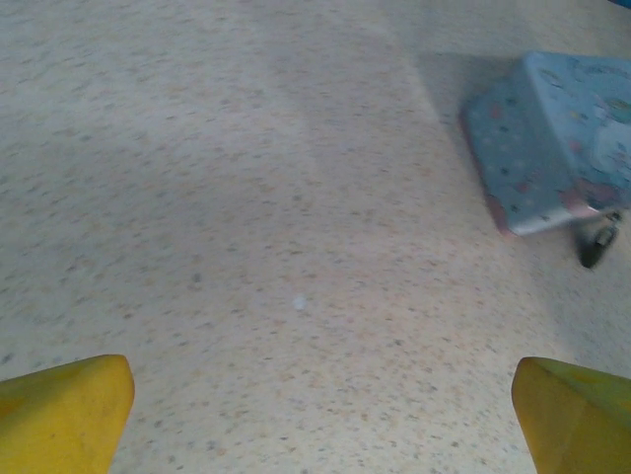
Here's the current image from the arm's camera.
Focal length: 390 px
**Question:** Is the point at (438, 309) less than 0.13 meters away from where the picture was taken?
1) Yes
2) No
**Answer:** 2)

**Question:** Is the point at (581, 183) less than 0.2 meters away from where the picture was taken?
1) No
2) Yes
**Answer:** 1)

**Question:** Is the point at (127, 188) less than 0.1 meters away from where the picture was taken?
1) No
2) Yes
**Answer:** 1)

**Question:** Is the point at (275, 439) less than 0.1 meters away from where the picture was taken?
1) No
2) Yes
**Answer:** 1)

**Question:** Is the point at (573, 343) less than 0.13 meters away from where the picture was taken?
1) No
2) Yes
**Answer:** 1)

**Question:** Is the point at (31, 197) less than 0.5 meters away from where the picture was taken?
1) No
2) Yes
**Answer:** 2)

